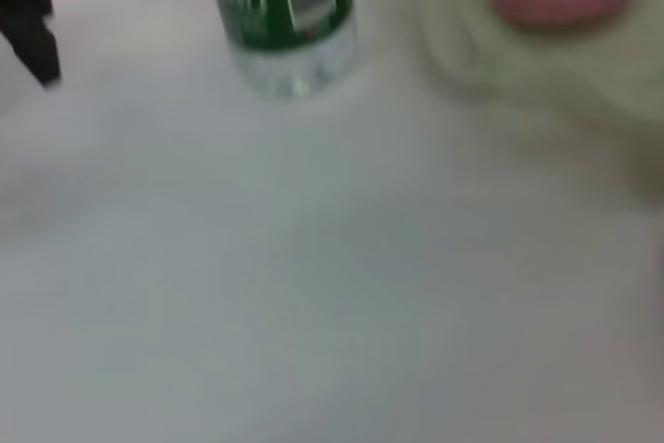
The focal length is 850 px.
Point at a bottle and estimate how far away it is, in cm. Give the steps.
Pixel: (291, 30)
Opposite edges: (229, 40), (354, 40)
Apparent size = 354 − 229 = 125 px
True size ≈ 5.6 cm
Depth = focal length × true size / apparent size = 850 × 5.6 / 125 = 38.1 cm
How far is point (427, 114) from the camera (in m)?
0.370
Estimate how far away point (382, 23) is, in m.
0.407
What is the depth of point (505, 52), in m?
0.376
